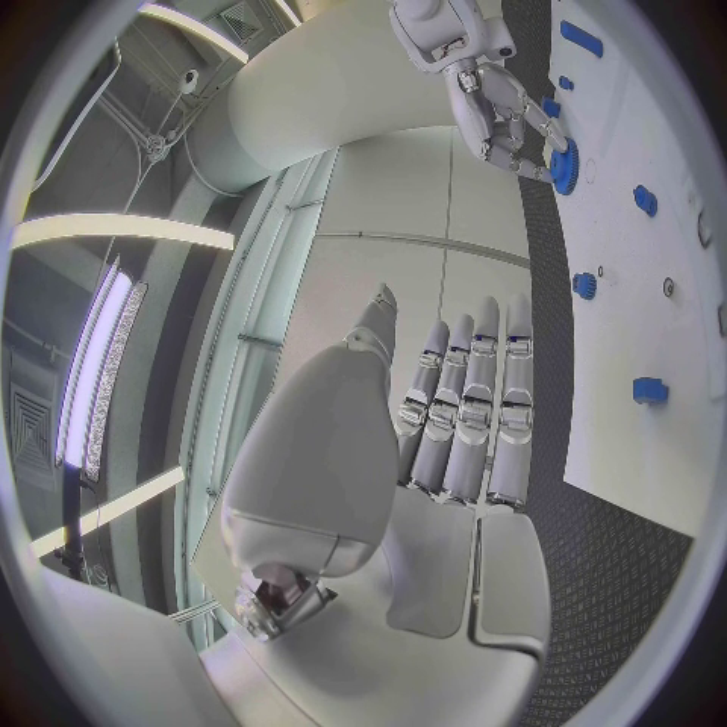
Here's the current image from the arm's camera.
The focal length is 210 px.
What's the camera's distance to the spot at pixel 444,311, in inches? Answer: 36.7 inches.
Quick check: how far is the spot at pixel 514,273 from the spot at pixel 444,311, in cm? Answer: 42.1 centimetres.
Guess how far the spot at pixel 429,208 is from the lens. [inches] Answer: 40.4 inches.
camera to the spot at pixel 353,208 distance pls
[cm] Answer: 120.3 centimetres.
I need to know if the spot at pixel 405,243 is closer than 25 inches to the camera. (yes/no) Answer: No.
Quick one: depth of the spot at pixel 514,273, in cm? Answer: 84.8 centimetres.
